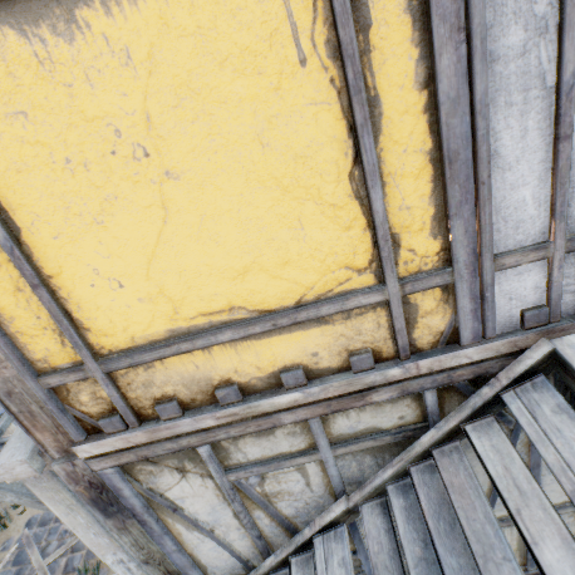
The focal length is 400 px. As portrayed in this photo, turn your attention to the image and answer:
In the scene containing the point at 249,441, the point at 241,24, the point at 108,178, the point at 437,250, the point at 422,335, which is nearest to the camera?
the point at 241,24

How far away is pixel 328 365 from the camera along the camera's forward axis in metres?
2.51

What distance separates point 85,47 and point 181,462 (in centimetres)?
251

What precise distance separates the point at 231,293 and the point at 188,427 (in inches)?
40.6

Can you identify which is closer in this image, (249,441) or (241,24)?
(241,24)

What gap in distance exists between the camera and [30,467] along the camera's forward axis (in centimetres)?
289

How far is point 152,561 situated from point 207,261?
2827 mm

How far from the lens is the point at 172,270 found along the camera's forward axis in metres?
2.13

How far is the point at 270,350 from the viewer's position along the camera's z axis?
2.43 metres

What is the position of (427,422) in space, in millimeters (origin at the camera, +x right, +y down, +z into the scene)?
(968, 925, 2754)

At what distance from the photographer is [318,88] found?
171 cm

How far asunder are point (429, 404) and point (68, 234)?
2.35 meters

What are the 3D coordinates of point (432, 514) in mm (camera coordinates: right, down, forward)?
(875, 1356, 2416)

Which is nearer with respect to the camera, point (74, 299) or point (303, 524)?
point (74, 299)

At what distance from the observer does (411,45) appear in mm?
1636

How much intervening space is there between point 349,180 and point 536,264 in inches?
47.1

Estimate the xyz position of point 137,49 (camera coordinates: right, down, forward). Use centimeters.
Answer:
(-60, -96, 162)

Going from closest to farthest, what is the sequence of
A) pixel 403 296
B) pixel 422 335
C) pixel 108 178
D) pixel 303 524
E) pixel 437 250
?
pixel 108 178
pixel 437 250
pixel 403 296
pixel 422 335
pixel 303 524

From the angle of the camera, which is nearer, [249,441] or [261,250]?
[261,250]

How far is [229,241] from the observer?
206 cm

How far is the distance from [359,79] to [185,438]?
7.64 ft

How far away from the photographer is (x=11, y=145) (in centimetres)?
179

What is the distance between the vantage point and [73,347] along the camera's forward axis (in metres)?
2.32
